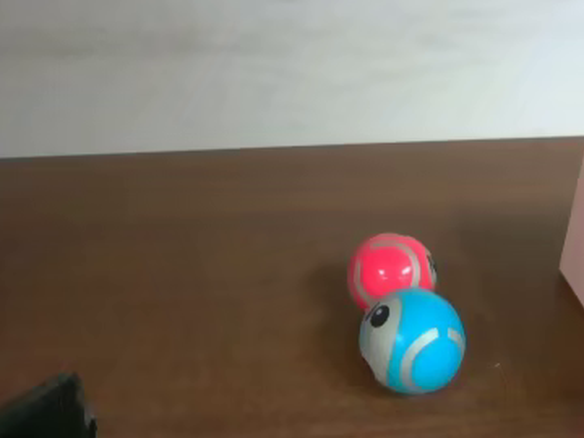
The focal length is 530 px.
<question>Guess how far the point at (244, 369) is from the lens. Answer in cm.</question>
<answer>33.2 cm or so.</answer>
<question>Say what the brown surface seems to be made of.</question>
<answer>It seems to be made of wood or a wood-look material.</answer>
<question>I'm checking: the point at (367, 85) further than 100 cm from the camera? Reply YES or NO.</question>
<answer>NO</answer>
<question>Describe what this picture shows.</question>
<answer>Two small balls, one pinkish-red and one light blue with a cartoon-like eye, sit close together on a dark brown surface in front of a pale background, with a pink object partly visible at the right edge and a dark object at the lower left.</answer>
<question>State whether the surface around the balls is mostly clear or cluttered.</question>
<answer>The surface is mostly clear.</answer>
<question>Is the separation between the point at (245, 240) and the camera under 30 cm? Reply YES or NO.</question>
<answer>NO</answer>
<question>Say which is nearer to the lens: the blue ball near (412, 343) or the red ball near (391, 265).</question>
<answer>Looks like the blue ball.</answer>
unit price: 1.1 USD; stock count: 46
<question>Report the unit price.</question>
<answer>1.1 USD</answer>
